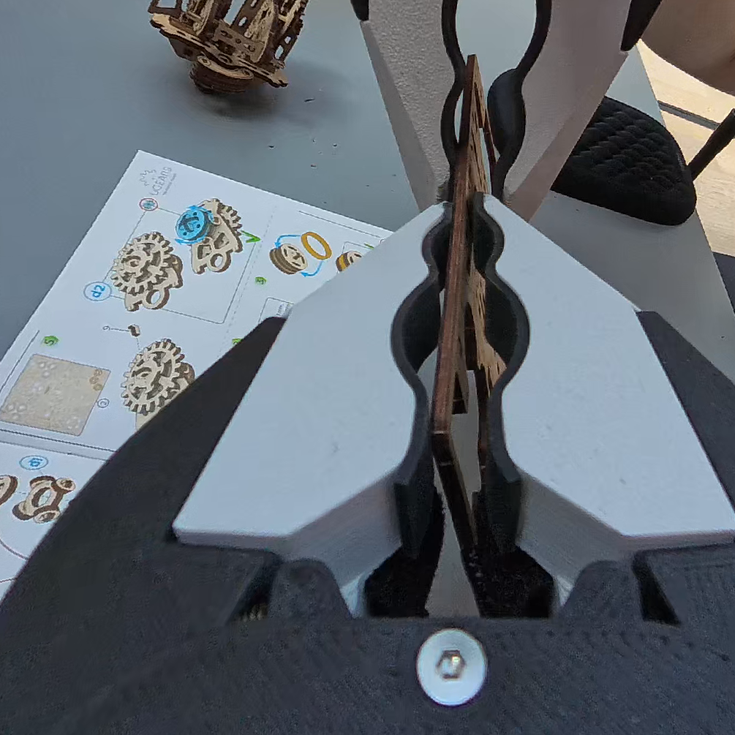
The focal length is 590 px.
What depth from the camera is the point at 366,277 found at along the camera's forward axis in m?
0.105

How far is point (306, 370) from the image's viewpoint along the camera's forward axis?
0.295 feet

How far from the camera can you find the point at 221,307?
28.5 centimetres

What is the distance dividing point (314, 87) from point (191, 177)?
117mm

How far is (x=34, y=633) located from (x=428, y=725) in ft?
0.129

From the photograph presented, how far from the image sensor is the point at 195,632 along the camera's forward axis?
66 millimetres

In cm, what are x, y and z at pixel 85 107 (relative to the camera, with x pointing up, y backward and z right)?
(14.0, -31.4, -14.2)

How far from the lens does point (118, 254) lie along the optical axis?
0.931 ft

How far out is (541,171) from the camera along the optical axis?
0.139 metres

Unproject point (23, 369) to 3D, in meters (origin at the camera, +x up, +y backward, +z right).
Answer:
(0.005, -0.251, -0.125)

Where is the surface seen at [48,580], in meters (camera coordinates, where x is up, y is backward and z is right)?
(-0.020, -0.072, -0.031)

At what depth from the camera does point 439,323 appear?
0.110 metres

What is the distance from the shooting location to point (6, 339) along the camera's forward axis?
256 mm

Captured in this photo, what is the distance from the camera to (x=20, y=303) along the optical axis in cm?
26.4
